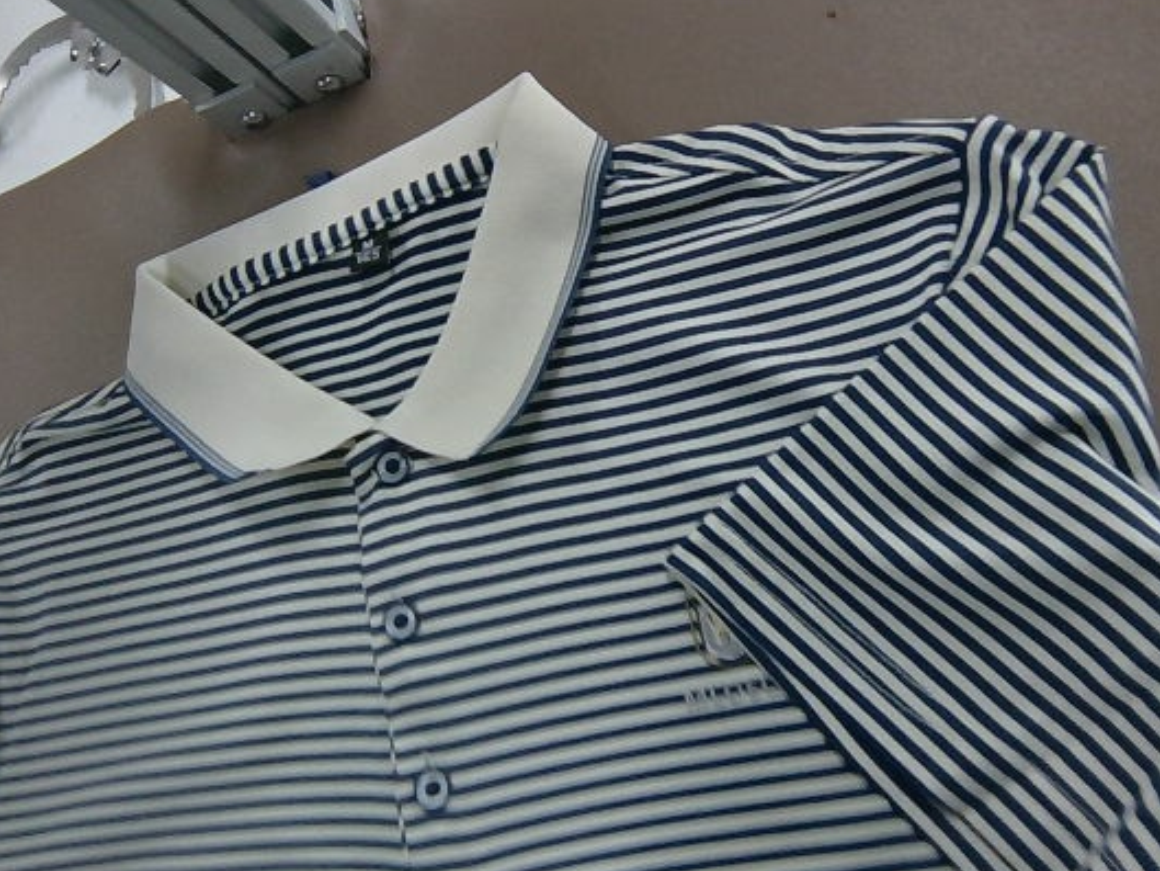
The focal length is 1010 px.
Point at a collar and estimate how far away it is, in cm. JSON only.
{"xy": [248, 417], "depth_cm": 34.0}
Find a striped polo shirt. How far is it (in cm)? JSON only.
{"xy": [560, 518], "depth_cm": 30.7}
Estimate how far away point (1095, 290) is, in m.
0.26
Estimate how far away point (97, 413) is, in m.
0.36
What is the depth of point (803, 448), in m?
0.28
